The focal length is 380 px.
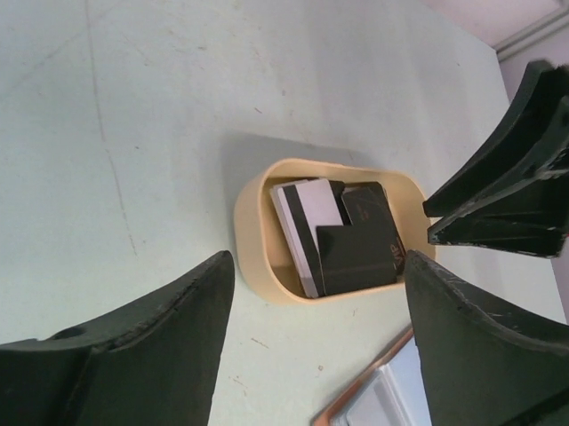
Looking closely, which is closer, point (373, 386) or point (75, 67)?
point (75, 67)

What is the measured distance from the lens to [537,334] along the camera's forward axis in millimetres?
65

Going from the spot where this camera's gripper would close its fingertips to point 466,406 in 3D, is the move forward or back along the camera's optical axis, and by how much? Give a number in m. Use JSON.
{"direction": "back", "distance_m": 0.065}

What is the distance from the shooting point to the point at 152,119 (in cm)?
26.7

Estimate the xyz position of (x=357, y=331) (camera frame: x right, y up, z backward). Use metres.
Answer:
(0.063, -0.101, -0.322)

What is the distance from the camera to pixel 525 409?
0.194ft

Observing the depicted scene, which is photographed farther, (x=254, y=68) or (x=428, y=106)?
(x=428, y=106)

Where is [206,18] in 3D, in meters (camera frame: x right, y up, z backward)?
(-0.062, 0.157, -0.315)

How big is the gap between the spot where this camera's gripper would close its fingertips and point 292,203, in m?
0.14

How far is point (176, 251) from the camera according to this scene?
0.832ft

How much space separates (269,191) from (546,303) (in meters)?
0.52

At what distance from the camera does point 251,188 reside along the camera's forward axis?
257 millimetres

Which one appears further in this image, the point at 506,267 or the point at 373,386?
the point at 506,267

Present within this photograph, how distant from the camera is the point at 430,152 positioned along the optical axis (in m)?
0.46

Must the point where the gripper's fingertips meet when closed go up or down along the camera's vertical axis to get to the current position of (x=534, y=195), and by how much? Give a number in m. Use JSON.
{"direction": "up", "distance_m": 0.029}

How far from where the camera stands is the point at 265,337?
273mm

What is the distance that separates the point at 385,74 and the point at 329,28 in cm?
8.8

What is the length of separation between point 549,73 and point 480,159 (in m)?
0.06

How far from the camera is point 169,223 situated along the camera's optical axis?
255 millimetres

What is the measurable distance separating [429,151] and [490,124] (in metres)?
0.21

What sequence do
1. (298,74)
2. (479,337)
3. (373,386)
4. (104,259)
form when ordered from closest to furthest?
(479,337) → (104,259) → (373,386) → (298,74)

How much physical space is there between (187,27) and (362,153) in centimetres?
19.3

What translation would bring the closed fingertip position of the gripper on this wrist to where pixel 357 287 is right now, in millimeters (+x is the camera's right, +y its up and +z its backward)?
(46, -42, -156)

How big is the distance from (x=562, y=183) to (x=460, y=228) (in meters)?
0.06

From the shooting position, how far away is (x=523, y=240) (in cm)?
22.8

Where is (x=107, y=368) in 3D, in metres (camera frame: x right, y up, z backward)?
(-0.029, -0.026, -0.066)

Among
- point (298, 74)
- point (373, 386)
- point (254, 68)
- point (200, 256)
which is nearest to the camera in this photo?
point (200, 256)
